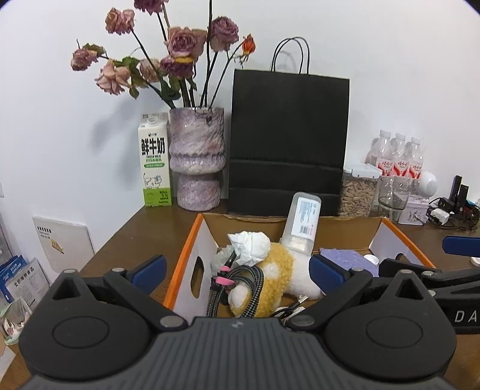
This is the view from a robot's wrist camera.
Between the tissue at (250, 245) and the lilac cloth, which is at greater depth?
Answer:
lilac cloth
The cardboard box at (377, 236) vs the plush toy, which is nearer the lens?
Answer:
plush toy
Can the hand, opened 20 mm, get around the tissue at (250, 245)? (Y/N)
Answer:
N.
